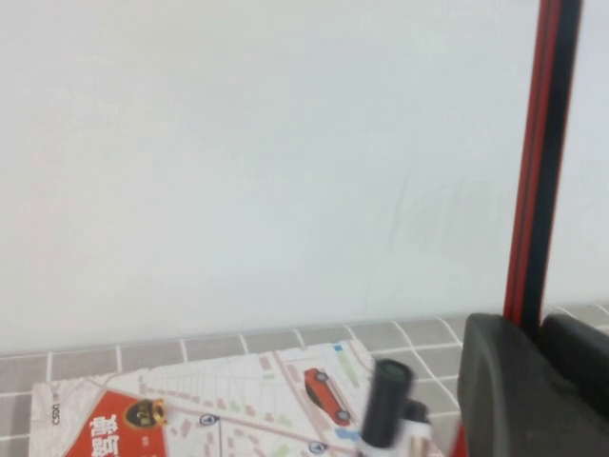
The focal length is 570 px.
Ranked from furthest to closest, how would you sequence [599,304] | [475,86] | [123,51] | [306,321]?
[599,304], [306,321], [475,86], [123,51]

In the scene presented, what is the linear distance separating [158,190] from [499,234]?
30.8 cm

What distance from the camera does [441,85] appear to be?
446mm

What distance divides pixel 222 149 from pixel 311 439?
211mm

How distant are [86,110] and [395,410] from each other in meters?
0.28

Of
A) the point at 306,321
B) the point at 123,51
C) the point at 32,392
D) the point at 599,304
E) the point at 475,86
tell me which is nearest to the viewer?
the point at 123,51

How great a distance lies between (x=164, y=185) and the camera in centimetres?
41.4

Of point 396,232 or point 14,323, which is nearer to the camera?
point 14,323

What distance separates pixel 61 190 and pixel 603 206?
47.6 cm

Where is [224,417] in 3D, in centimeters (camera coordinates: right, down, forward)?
(-5.1, 12.4, 39.6)

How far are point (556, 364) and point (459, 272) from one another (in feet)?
1.49

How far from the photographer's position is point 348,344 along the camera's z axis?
1.653ft

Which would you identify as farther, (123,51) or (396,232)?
(396,232)

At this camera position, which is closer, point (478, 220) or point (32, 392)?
point (32, 392)

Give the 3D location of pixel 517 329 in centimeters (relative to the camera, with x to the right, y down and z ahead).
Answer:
(4.0, 1.7, 10.6)

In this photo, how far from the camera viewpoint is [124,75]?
0.38 m

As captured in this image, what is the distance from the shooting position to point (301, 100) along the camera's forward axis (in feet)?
1.37

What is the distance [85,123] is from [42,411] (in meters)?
0.20

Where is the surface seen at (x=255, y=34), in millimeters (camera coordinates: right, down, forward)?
(-29, -135, 388)

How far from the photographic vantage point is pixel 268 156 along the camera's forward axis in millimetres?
428

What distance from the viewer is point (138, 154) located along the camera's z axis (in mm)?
399

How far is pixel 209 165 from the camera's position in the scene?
0.42 metres

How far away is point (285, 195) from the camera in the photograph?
447 mm
